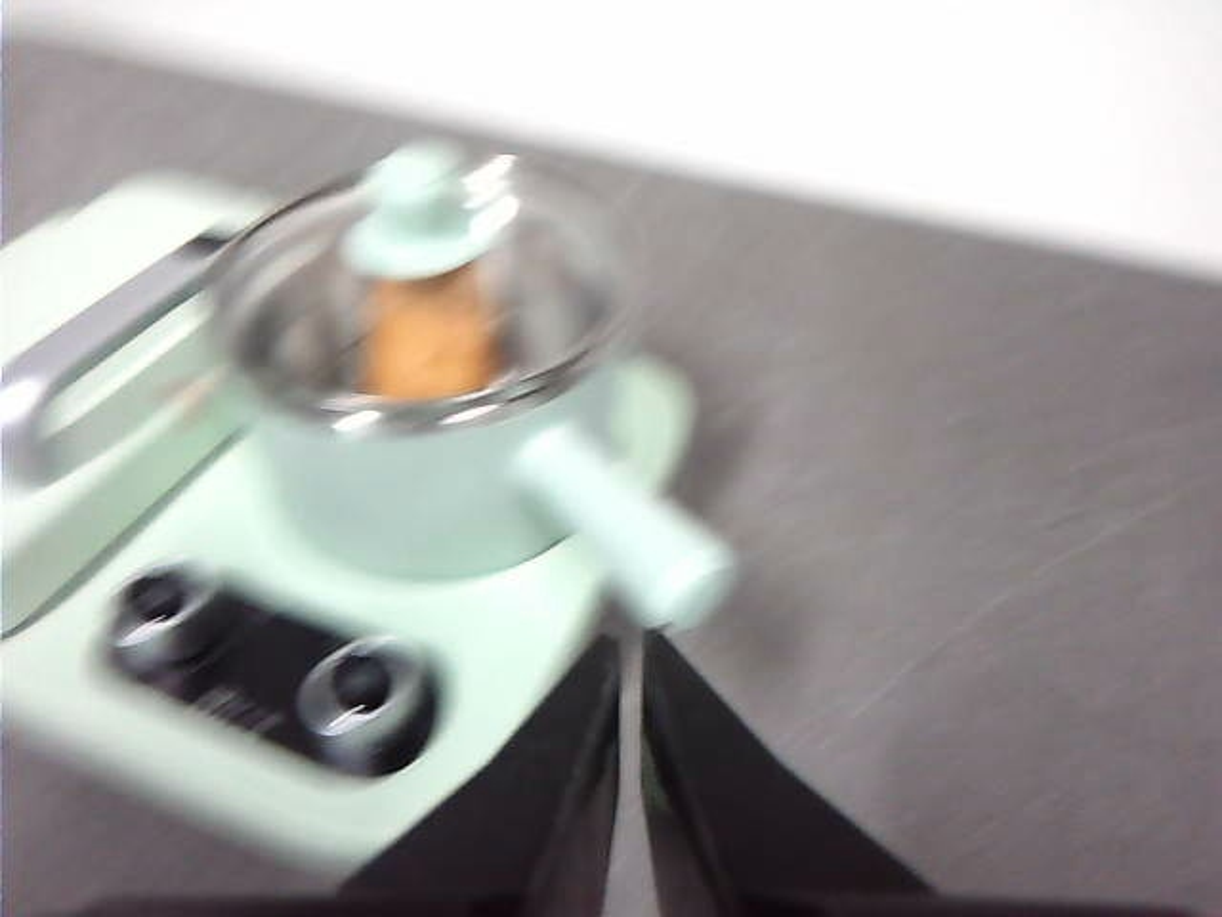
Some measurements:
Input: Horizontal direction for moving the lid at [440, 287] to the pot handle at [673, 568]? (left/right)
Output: right
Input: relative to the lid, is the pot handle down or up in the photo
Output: down
